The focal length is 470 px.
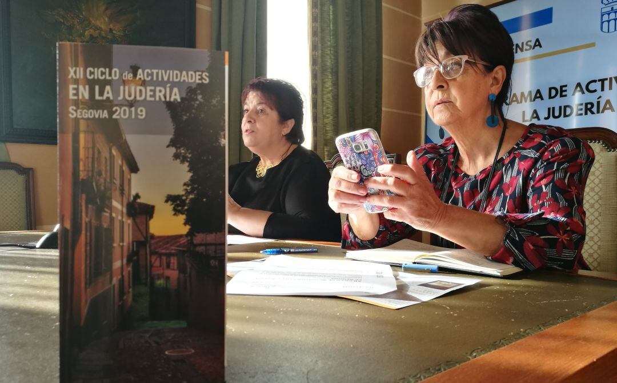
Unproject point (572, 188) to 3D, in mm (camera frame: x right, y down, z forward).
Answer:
(590, -7, 1042)

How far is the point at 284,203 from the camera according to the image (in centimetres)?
201

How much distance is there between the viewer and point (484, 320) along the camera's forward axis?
52 cm

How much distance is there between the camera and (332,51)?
144 inches

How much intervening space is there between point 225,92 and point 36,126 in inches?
106

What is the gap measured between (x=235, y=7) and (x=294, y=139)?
133 centimetres

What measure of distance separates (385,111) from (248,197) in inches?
93.1

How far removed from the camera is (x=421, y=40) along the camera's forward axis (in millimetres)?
1396

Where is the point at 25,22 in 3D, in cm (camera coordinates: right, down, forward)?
(-152, -91, 251)

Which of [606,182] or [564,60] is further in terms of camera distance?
[564,60]

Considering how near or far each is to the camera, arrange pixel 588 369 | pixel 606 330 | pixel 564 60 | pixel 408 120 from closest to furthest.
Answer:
pixel 588 369
pixel 606 330
pixel 564 60
pixel 408 120

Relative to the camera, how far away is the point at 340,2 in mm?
3695

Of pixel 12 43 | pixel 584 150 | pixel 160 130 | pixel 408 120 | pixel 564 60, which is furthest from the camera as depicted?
pixel 408 120

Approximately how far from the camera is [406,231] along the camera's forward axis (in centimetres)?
132

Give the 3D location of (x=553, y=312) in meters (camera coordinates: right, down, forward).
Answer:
(0.30, 0.15, 0.57)

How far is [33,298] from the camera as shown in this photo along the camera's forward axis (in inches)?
23.5

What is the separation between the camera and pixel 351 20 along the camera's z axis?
12.5ft

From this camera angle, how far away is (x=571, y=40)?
3324 mm

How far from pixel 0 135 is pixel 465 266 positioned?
2.58m

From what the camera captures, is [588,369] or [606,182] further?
[606,182]

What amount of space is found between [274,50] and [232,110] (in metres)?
0.81

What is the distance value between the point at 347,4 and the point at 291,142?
6.48 ft

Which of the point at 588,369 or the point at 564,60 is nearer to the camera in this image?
the point at 588,369
